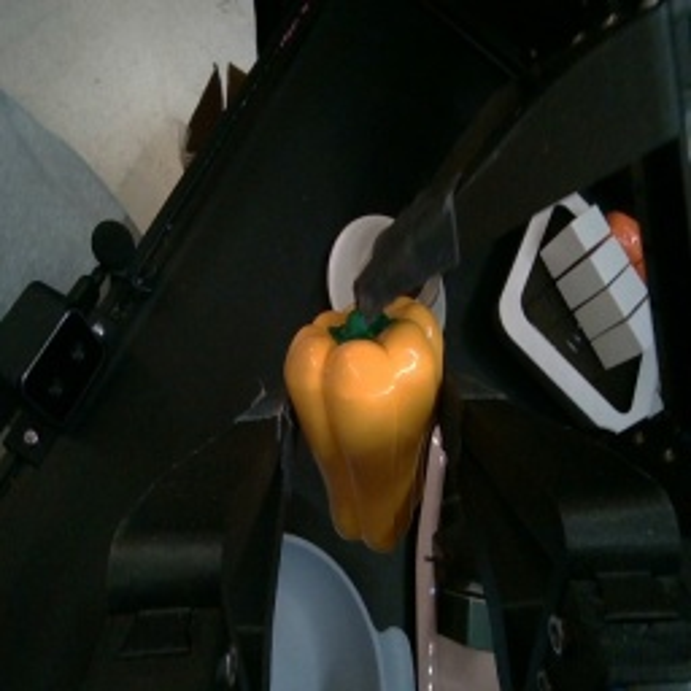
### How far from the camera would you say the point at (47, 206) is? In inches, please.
16.2 inches

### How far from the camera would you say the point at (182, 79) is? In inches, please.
46.7 inches

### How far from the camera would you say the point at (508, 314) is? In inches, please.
12.8 inches

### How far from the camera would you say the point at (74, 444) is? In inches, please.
9.7 inches

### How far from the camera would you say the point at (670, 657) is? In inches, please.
2.5 inches

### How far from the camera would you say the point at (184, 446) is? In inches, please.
10.3 inches

